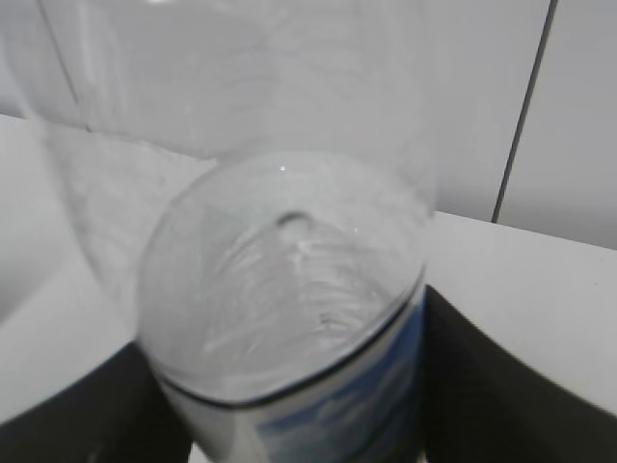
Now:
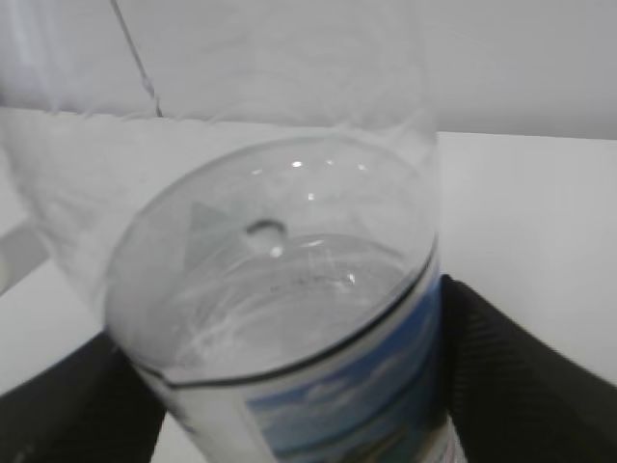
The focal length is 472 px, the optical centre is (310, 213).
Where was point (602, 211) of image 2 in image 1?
[467, 297]
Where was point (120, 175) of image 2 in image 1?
[39, 200]
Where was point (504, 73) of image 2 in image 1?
[407, 156]
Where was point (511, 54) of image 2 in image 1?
[414, 143]
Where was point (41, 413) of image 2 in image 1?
on the gripper
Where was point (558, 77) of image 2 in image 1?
[449, 167]
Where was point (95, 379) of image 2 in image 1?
on the gripper
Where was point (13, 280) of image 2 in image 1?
out of view
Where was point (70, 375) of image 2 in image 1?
on the gripper
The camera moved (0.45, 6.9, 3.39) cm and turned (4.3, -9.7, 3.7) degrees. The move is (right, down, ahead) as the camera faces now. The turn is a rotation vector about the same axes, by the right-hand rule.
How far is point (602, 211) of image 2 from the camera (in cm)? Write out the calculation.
Match in image 1: (467, 297)
Lens distortion: small
With the camera's turn undone = (467, 297) rotated by (-4.3, 9.7, -3.7) degrees = (573, 328)
Shift in y = 328 - 211 = 117 px
Pixels from centre = 328 - 213 = 115 px
Depth = (focal length × move down - pixels from centre × move ahead) / shift = (472 × 6.9 - 115 × 3.39) / 117 = (3256.8 - 389.85) / 117 = 2866.95 / 117 = 24.5 cm
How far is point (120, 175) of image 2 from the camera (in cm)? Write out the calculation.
Match in image 1: (39, 200)
Lens distortion: small
With the camera's turn undone = (39, 200) rotated by (-4.3, 9.7, -3.7) degrees = (137, 249)
Shift in y = 249 - 175 = 74 px
Pixels from centre = 249 - 213 = 36 px
Depth = (focal length × move down - pixels from centre × move ahead) / shift = (472 × 6.9 - 36 × 3.39) / 74 = (3256.8 - 122.04) / 74 = 3134.76 / 74 = 42.4 cm
